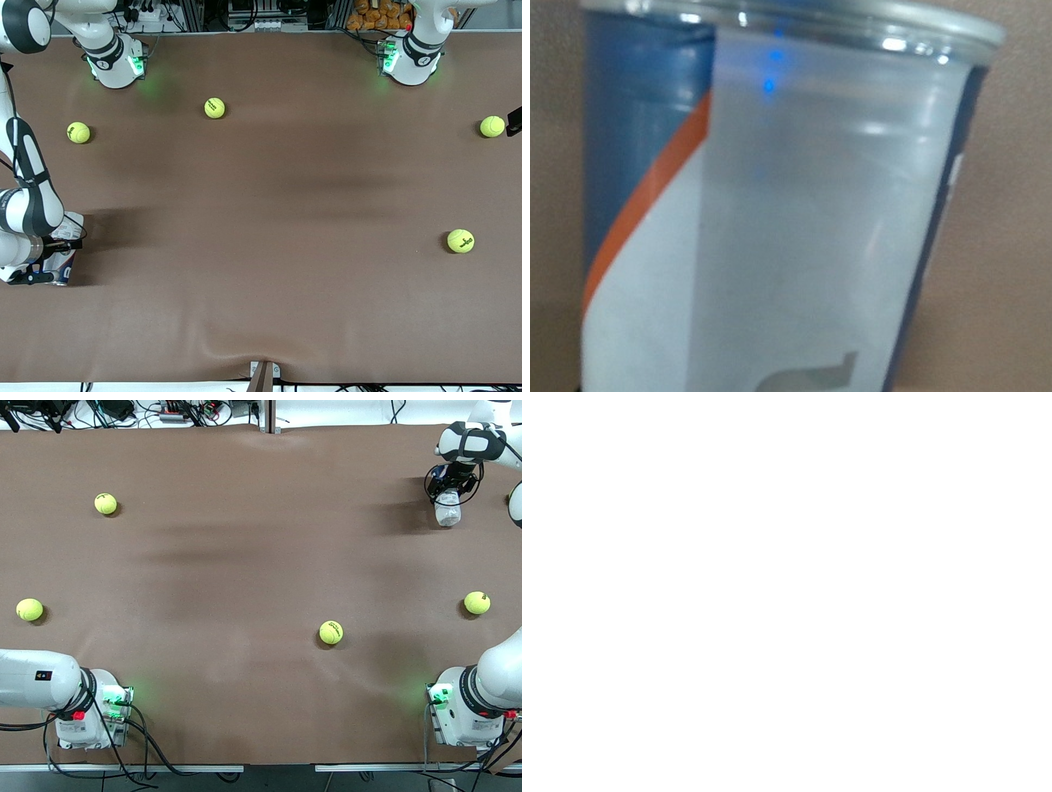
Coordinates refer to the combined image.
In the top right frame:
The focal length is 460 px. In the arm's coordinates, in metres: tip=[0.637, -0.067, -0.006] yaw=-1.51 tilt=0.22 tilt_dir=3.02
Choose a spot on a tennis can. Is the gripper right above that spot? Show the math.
Tennis can: pixel (771, 249)
Going straight down, the gripper lands at: (731, 382)
Error right in the picture ≈ 0.014 m
Error up in the picture ≈ 0.072 m
Picture right, in the arm's axes = (cos(yaw), sin(yaw)) = (cos(-1.51), sin(-1.51)) = (0.061, -0.998)
Picture up, in the arm's axes = (-sin(yaw), cos(yaw)) = (0.998, 0.061)
Move = error right × picture right + error up × picture up = 0.014 × (0.061, -0.998) + 0.072 × (0.998, 0.061) = (0.073, -0.010) m
New position = tip + move = (0.637, -0.067) + (0.073, -0.010) = (0.710, -0.077) m
Distance to move = √(0.073² + (-0.010)²) = 0.074 m
Lined up (within 0.02 m)? 0.074 ≥ 0.02, so no
